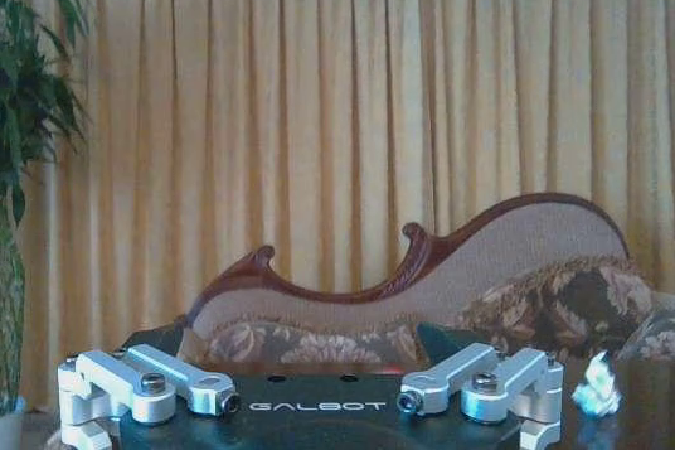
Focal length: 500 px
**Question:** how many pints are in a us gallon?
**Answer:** 8 pints

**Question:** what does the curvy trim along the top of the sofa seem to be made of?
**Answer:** it seems to be made of dark, polished carved wood.

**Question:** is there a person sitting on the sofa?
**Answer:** no, nobody is sitting on the sofa.

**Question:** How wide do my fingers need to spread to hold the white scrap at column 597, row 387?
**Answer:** 4.2cm.

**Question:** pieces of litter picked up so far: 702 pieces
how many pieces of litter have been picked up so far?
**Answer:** 702 pieces of litter have been picked up so far.

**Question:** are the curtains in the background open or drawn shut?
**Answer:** the curtains look drawn shut.

